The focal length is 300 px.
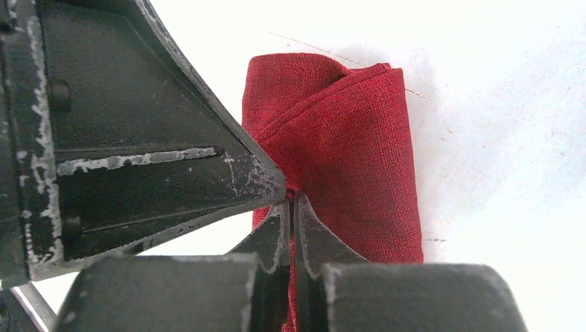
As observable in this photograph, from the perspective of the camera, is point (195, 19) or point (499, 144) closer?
point (499, 144)

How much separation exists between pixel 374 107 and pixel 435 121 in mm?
35

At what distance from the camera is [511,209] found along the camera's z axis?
0.120 metres

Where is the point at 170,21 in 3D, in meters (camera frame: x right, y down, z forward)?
(-0.080, -0.093, 0.190)

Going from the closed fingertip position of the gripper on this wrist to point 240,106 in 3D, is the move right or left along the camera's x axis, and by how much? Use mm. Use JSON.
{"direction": "left", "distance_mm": 30}

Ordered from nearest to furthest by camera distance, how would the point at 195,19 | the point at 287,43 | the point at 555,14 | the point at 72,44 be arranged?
the point at 72,44
the point at 555,14
the point at 287,43
the point at 195,19

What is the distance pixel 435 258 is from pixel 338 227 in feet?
0.155

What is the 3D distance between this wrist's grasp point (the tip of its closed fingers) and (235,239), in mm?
53

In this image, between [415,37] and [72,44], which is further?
[415,37]

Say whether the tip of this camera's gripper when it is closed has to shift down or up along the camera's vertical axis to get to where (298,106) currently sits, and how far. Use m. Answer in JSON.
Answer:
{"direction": "up", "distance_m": 0.041}

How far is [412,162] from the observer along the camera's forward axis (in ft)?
0.404

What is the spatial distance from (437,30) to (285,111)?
7.4 cm

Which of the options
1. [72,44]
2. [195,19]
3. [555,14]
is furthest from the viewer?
[195,19]

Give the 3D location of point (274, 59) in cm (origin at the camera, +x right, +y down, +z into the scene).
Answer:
(-0.9, -4.5, 12.7)

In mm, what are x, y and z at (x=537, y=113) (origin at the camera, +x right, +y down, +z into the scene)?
(94, -21, 114)

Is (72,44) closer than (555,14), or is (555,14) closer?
(72,44)

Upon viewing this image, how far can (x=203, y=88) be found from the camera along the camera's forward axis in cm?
8.8

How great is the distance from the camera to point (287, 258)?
0.076m

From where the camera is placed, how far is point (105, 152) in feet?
0.238

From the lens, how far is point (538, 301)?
11.8 cm

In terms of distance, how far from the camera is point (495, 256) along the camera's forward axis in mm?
123

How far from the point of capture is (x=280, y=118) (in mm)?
124

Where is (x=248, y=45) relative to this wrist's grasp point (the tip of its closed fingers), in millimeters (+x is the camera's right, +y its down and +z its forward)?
(-25, -84, 17)

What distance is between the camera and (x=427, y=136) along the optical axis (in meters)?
0.131

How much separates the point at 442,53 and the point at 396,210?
7.0 centimetres

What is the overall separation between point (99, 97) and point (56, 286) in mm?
287
